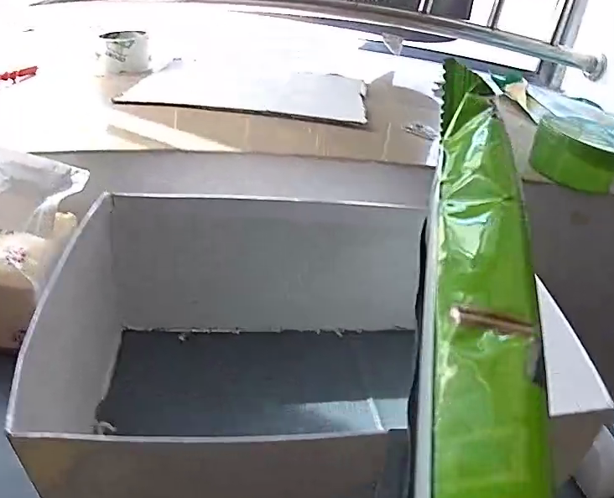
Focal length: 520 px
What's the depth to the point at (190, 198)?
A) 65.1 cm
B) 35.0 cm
B
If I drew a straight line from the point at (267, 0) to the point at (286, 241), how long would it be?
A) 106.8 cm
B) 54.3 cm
B
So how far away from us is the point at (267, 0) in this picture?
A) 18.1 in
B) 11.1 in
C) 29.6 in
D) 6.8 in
C
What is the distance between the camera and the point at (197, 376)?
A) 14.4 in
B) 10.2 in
A
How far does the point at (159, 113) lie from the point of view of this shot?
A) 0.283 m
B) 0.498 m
B
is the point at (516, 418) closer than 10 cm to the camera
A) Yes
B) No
A
